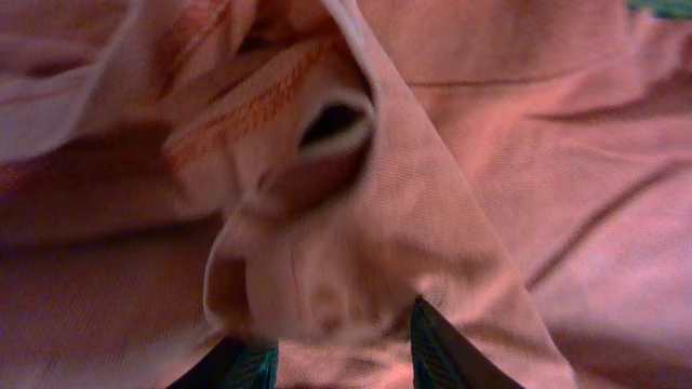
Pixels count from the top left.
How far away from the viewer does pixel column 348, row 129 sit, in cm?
roughly 9.4 centimeters
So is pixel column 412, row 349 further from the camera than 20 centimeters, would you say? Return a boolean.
false
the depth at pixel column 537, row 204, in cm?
roughly 11.7 centimeters
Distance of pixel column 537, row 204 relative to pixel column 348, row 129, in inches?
roughly 2.8 inches
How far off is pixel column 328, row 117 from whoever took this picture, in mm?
roughly 93 millimeters
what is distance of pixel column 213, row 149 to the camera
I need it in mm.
roughly 91 millimeters
